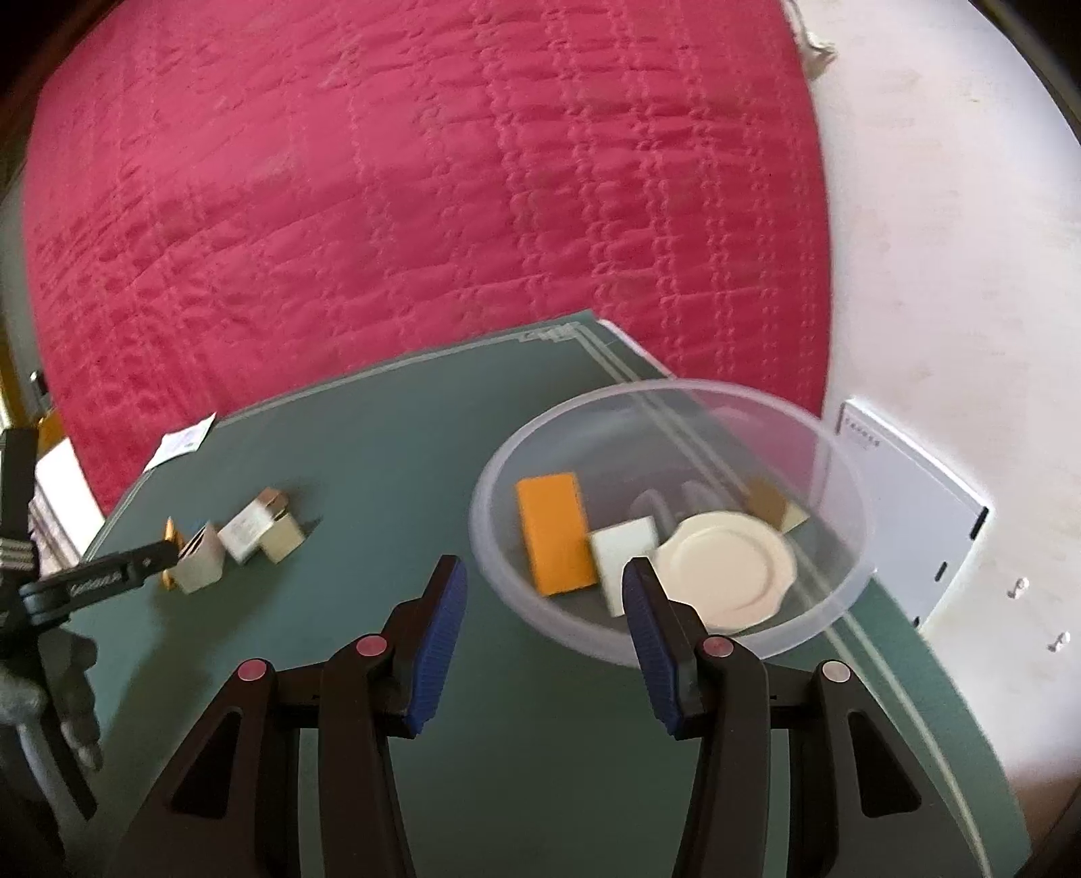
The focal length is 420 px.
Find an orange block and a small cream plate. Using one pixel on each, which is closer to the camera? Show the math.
Orange block: at (549, 504), depth ≈ 20.8 cm
Small cream plate: at (726, 565), depth ≈ 17.4 cm
Compare the depths: 17.4 < 20.8
Answer: small cream plate
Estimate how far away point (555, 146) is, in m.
0.46
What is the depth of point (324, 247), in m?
0.48
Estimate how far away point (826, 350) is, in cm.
68.7
